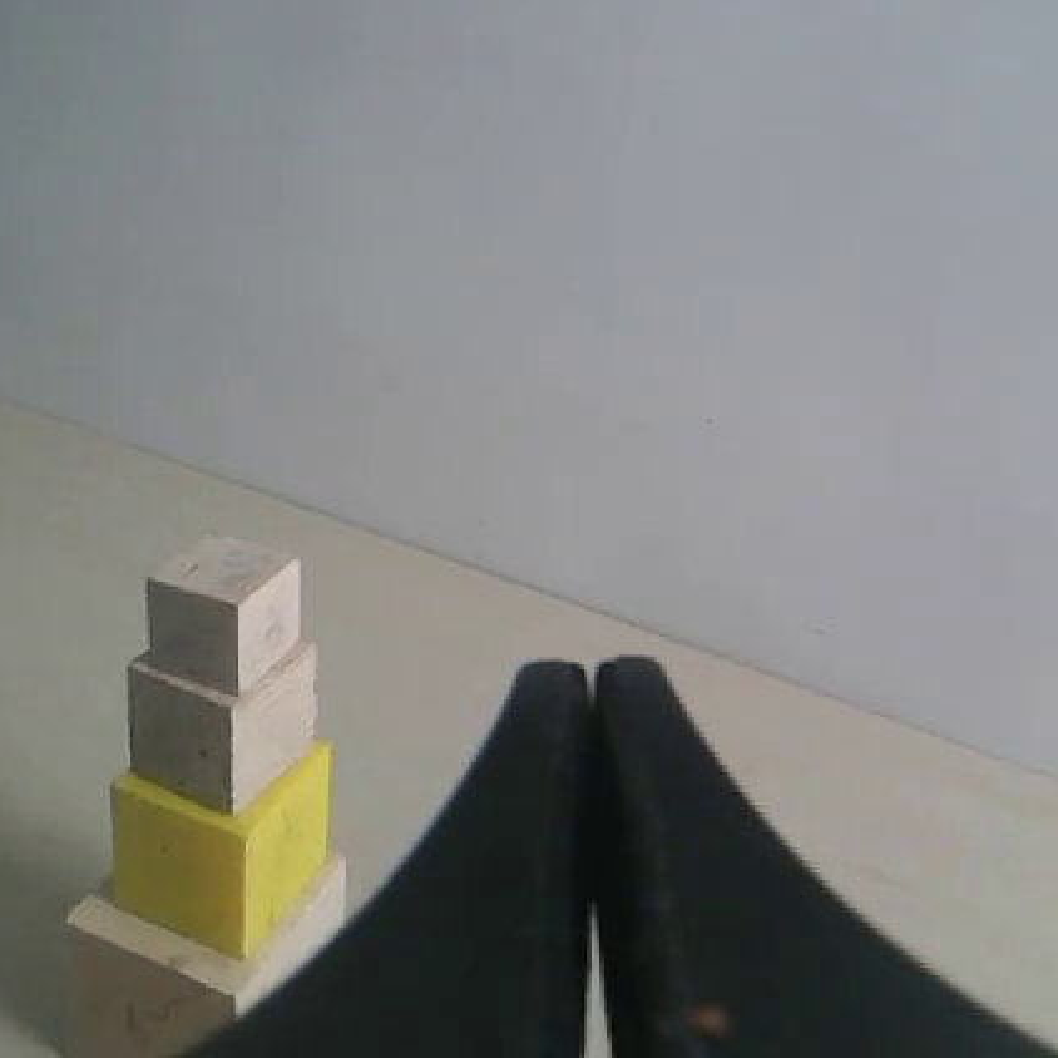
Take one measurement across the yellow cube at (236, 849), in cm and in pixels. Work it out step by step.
True size ≈ 8.4 cm
Edges: (114, 849), (327, 849)
Size in pixels = 327 − 114 = 213 px
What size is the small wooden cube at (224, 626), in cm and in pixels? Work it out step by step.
True size ≈ 5.8 cm
Edges: (224, 537), (224, 693)
Size in pixels = 693 − 537 = 156 px
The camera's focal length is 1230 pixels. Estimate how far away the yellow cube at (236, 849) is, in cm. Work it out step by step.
Distance from the camera = focal length × true size ÷ size in pixels = 1230 × 8.4 ÷ 213 = 48.5 cm
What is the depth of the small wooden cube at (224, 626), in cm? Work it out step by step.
Distance from the camera = focal length × true size ÷ size in pixels = 1230 × 5.8 ÷ 156 = 45.7 cm
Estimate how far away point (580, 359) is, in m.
0.823
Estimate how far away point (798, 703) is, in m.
0.805
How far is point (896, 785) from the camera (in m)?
0.739
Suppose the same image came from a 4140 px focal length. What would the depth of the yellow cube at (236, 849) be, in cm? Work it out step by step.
Distance from the camera = focal length × true size ÷ size in pixels = 4140 × 8.4 ÷ 213 = 163.3 cm
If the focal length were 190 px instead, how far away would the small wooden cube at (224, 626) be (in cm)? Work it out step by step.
Distance from the camera = focal length × true size ÷ size in pixels = 190 × 5.8 ÷ 156 = 7.1 cm
